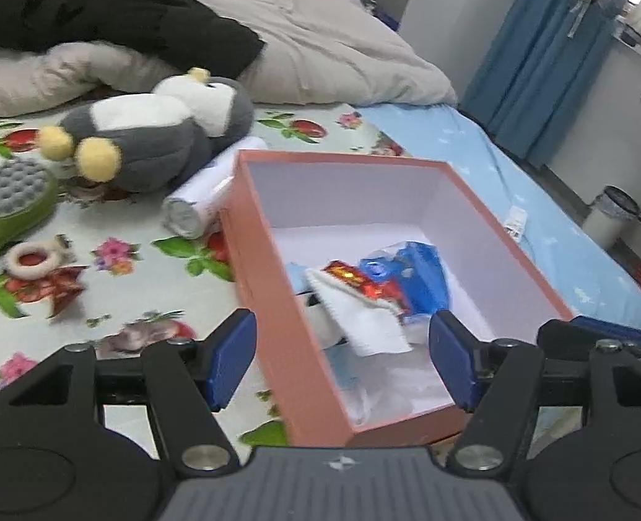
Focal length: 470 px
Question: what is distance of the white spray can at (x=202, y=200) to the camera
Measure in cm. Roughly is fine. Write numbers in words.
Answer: Fifty-three centimetres

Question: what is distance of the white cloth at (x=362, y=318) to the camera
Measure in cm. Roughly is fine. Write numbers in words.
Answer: Forty-five centimetres

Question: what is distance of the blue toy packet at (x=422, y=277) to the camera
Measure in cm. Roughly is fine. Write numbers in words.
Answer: Fifty-two centimetres

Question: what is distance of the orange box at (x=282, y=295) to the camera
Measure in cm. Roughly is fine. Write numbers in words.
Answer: Forty centimetres

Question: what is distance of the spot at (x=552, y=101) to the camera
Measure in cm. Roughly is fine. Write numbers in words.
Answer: Two hundred fifteen centimetres

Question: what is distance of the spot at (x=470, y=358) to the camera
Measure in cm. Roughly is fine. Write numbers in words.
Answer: Ten centimetres

